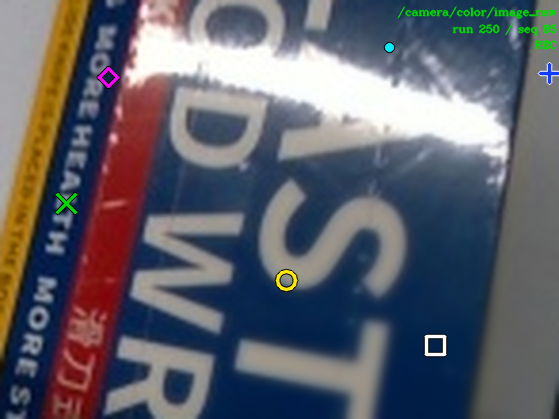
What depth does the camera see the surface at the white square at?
That's 7.9 centimetres.
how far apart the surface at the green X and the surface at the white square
Around 3.9 centimetres.
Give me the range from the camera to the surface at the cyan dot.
It's 8.7 centimetres away.
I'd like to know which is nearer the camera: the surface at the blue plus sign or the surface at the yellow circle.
It's the surface at the yellow circle.
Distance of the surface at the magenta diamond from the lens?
The camera is 8.7 centimetres from the surface at the magenta diamond.
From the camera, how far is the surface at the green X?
Approximately 8.4 centimetres.
